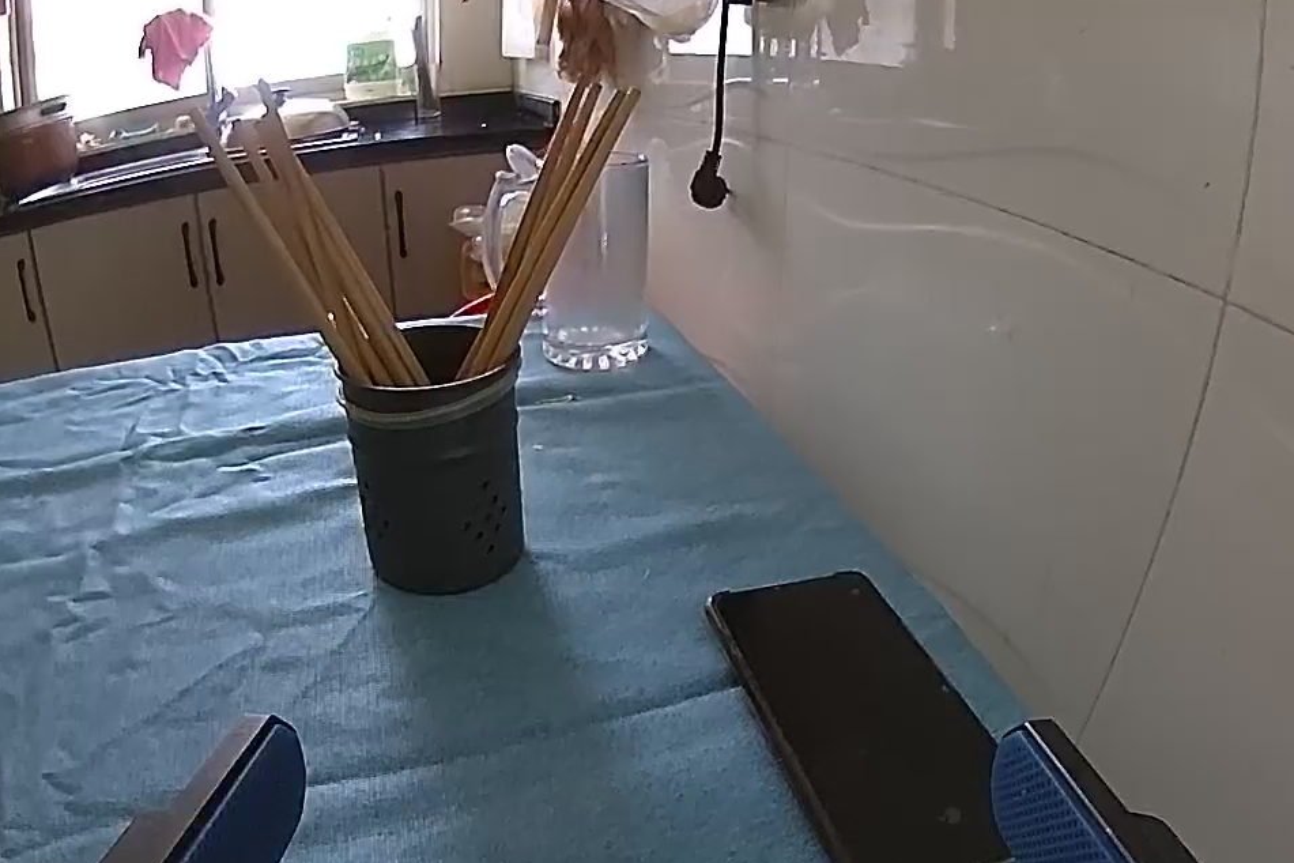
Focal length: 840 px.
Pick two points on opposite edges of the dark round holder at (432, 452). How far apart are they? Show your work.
Real size ≈ 12.5 cm
Edges: (427, 323), (437, 594)
Size in pixels = sqrt((437 - 427)^2 + (594 - 323)^2) = 271 px
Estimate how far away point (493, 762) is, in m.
0.277
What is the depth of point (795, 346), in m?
0.723
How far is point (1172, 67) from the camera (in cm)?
29.3
